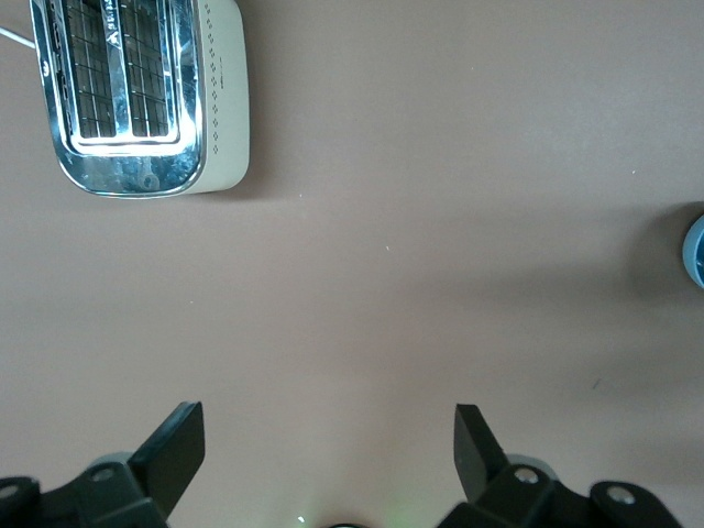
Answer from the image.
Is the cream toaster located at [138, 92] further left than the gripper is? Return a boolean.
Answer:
true
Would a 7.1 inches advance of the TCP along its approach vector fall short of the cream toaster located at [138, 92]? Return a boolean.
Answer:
true
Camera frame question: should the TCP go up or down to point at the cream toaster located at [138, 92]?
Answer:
up
